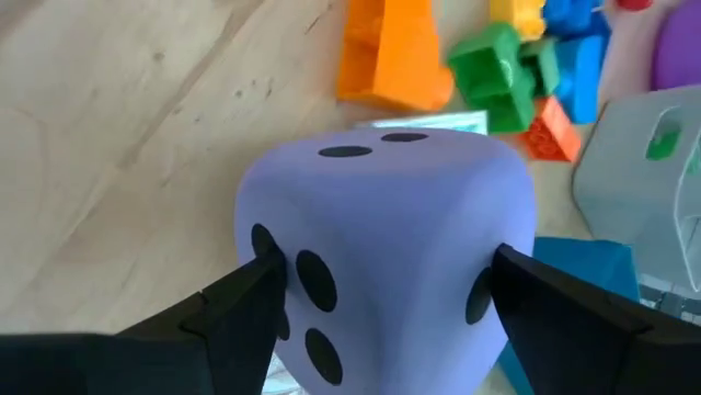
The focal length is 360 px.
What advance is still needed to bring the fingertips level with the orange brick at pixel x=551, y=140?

16.6 centimeters

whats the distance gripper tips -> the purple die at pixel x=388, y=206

3.5 centimeters

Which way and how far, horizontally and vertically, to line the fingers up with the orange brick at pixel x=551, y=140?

13.8 centimeters right and 0.4 centimeters up

